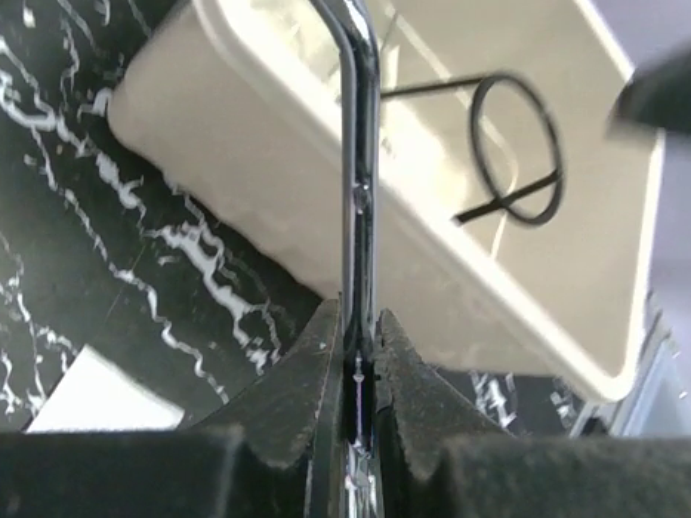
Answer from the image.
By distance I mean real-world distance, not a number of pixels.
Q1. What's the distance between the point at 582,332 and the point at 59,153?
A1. 283mm

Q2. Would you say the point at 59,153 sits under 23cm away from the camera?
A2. No

